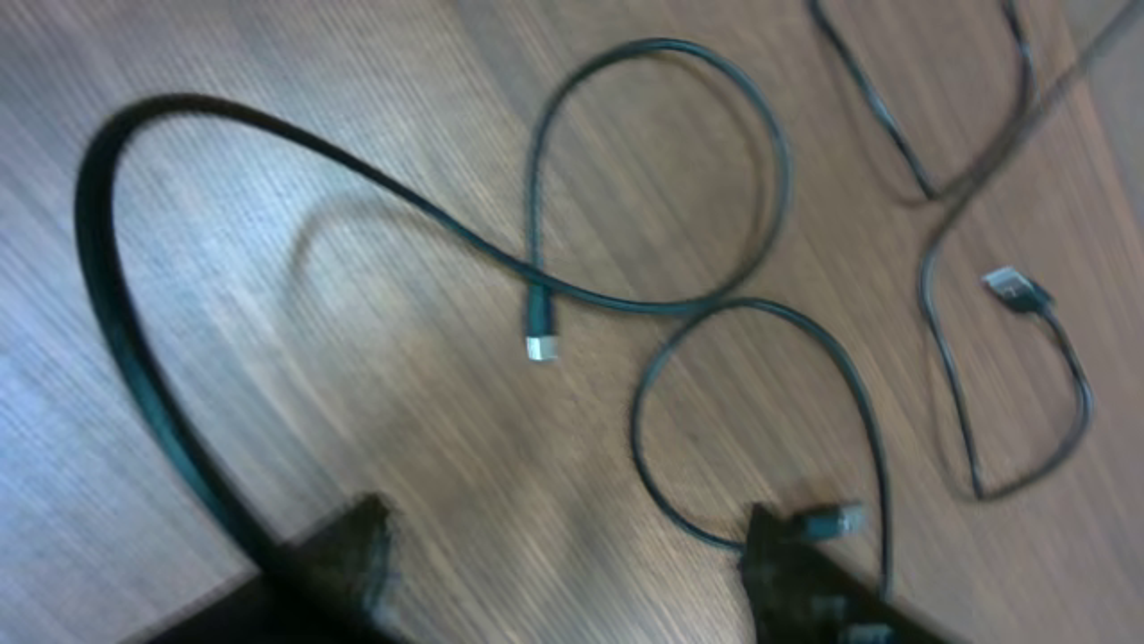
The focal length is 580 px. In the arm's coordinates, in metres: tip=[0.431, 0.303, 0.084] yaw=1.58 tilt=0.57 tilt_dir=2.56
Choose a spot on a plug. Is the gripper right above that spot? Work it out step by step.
Plug: at (1019, 292)
Where the gripper would land: (468, 430)
Error right in the picture ≈ 0.254 m
Error up in the picture ≈ 0.052 m
Picture right, in the arm's axes = (cos(yaw), sin(yaw)) = (cos(1.58), sin(1.58)) = (-0.009, 1.000)
Picture up, in the arm's axes = (-sin(yaw), cos(yaw)) = (-1.000, -0.009)
Move = error right × picture right + error up × picture up = 0.254 × (-0.009, 1.000) + 0.052 × (-1.000, -0.009) = (-0.054, 0.254) m
New position = tip + move = (0.431, 0.303) + (-0.054, 0.254) = (0.377, 0.557) m
Distance to move = √((-0.054)² + 0.254²) = 0.260 m
Lined up (within 0.02 m)? 0.260 ≥ 0.02, so no
